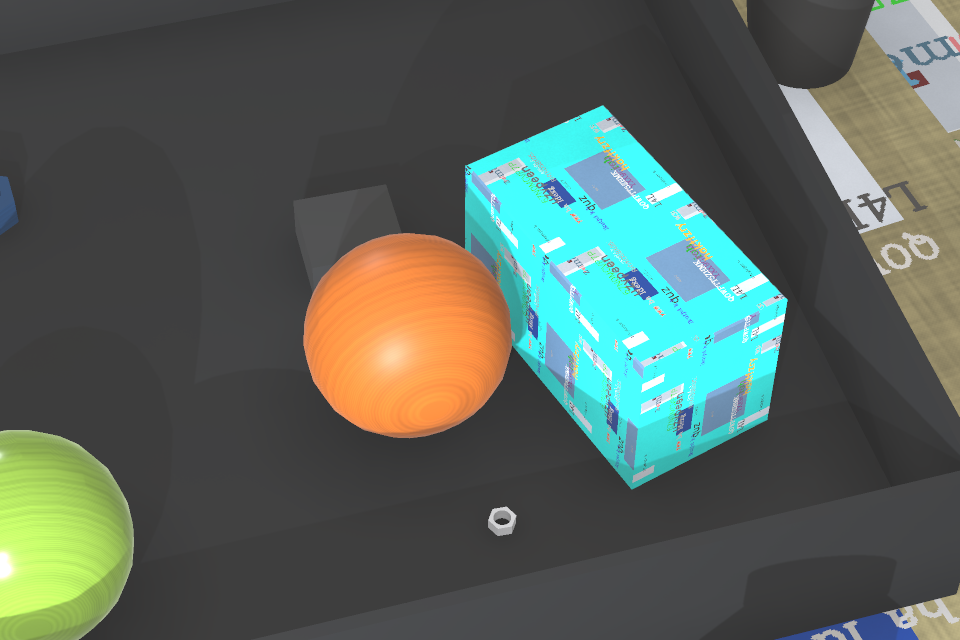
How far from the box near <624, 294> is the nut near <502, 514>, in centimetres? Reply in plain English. It's about 9.9 cm.
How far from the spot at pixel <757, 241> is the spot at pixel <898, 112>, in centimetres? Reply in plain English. It's about 11.0 cm.
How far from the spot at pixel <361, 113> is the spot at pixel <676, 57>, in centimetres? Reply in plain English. It's about 14.8 cm.
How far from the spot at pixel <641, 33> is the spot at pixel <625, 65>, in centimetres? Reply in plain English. It's about 2.3 cm.
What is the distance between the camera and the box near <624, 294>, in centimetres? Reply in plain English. That's 86.6 cm.
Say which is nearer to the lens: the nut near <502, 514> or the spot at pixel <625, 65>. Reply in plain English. That would be the nut near <502, 514>.
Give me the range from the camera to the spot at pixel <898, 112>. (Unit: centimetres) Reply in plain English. It's roughly 104.3 cm from the lens.
